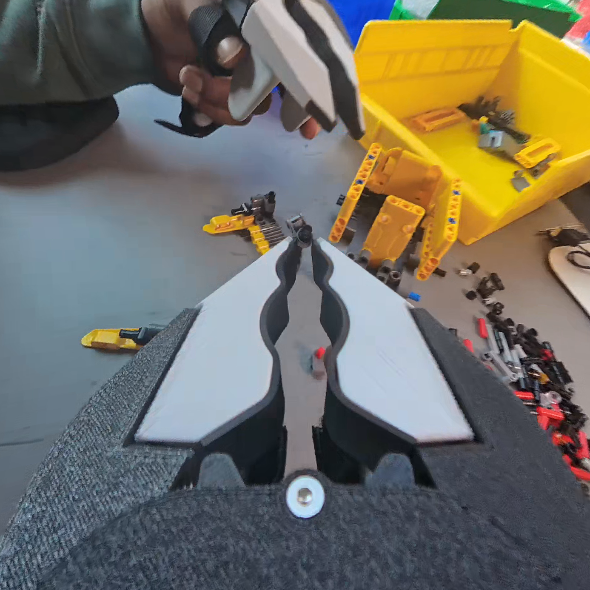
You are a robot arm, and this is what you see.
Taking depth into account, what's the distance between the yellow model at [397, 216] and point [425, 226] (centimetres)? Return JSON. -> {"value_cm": 8.3}
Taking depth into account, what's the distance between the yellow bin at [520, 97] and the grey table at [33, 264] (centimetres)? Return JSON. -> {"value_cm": 57.4}
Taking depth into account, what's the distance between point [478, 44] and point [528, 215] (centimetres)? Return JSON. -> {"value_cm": 22.3}
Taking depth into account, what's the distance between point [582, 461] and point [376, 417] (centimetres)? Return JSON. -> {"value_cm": 23.0}
